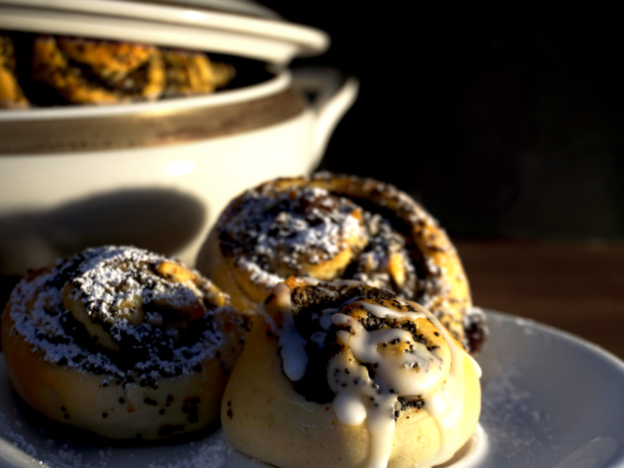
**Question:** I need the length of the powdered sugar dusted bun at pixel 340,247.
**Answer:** The estimate for the length of the powdered sugar dusted bun at pixel 340,247 is 7.6cm.

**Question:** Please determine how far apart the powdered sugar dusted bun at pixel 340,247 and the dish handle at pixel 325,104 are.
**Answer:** The powdered sugar dusted bun at pixel 340,247 and the dish handle at pixel 325,104 sit about 13.9cm from each other.

